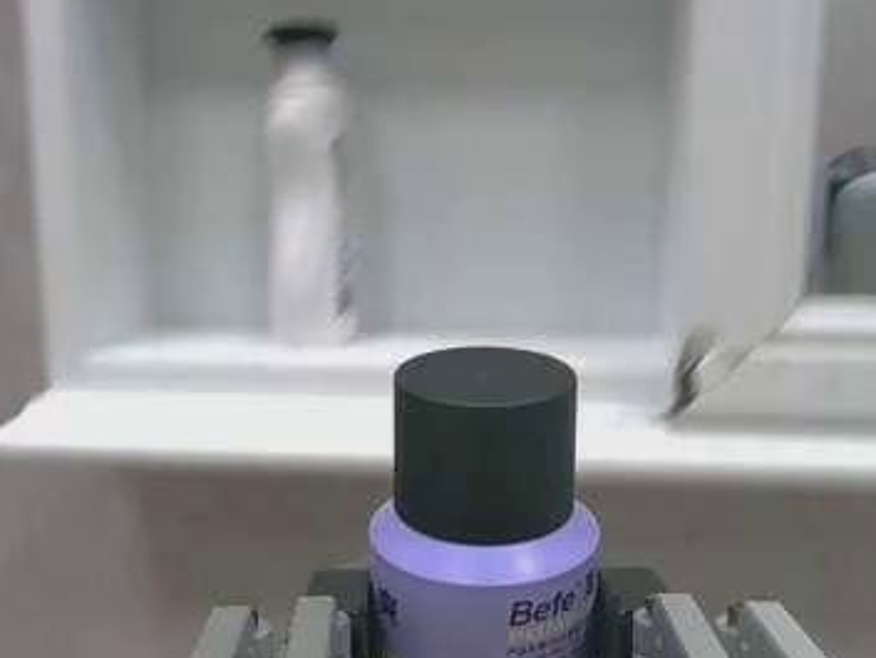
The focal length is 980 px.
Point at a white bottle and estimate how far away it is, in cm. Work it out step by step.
Position in the image: (308, 103)
Endpoints: (304, 23), (312, 343)
Span in the image = √((312 - 304)² + (343 - 23)²) = 320 px
Real span ≈ 14.5 cm
Distance = focal length · real span / span in the image = 980 · 14.5 / 320 = 44.4 cm
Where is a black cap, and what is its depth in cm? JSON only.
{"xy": [308, 36], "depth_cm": 43.8}
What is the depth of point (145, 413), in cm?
41.9
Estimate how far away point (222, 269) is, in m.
0.520
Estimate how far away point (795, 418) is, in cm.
40.0
